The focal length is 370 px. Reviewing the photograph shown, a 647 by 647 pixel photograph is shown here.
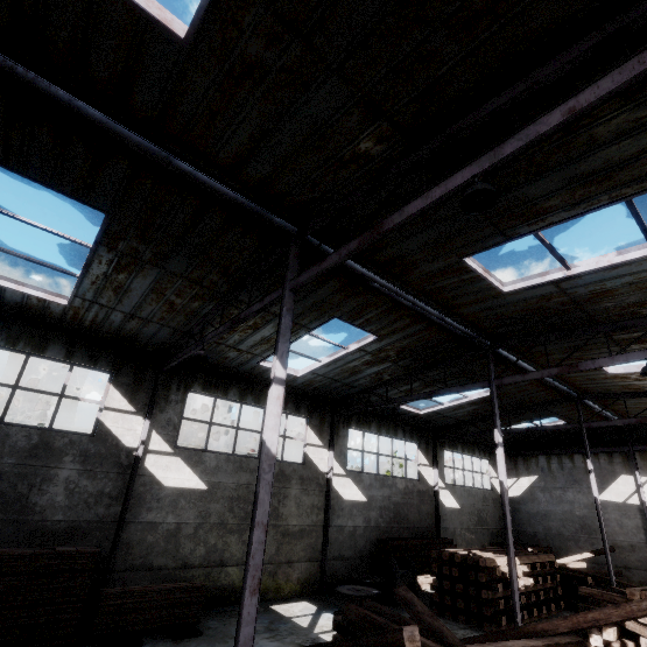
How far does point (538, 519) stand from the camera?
22.9 meters

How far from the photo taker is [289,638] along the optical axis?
31.9ft

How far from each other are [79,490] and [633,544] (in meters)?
26.2

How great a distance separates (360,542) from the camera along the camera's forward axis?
53.8 feet

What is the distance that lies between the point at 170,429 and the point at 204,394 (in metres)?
1.73

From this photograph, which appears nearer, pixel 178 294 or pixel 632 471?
pixel 178 294

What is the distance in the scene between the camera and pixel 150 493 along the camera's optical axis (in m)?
11.9

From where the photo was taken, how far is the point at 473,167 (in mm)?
4635

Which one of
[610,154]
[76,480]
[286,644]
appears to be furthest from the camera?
[76,480]

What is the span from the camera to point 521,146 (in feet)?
13.6

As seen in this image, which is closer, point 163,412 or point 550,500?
point 163,412

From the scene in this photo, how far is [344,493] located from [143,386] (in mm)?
9823

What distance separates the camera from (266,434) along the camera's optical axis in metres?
6.13

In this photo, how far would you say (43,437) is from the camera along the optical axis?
34.9 feet

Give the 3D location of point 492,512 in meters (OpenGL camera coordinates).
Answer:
(11.20, -12.55, -23.74)

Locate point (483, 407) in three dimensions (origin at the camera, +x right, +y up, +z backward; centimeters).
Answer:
(814, -432, -1855)

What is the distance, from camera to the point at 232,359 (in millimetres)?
13807

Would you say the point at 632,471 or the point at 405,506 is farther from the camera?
the point at 632,471

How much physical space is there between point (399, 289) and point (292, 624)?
1043cm

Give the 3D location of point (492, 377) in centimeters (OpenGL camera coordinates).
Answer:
(551, -177, -1189)

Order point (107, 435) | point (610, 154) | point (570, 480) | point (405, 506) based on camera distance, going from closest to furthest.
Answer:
point (610, 154) < point (107, 435) < point (405, 506) < point (570, 480)

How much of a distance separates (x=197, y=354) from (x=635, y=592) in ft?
41.9

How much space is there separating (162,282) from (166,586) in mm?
8186
